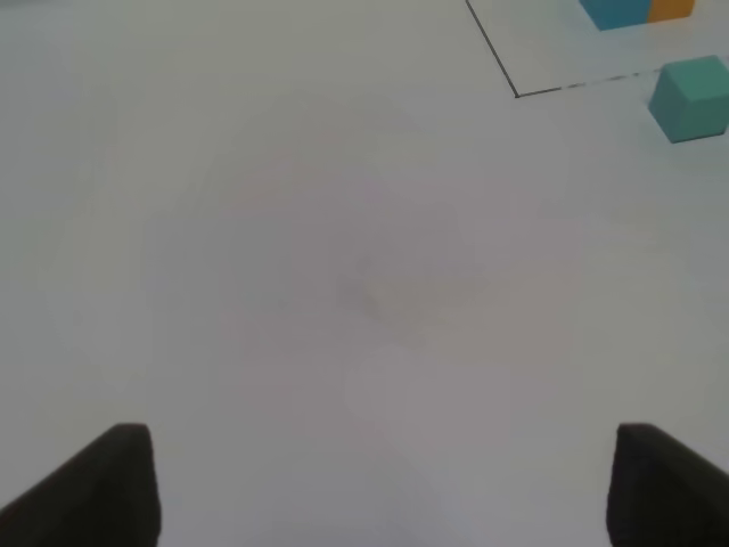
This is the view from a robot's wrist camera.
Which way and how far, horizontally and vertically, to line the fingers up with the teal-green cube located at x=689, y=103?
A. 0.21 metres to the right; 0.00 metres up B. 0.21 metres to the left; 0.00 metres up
A
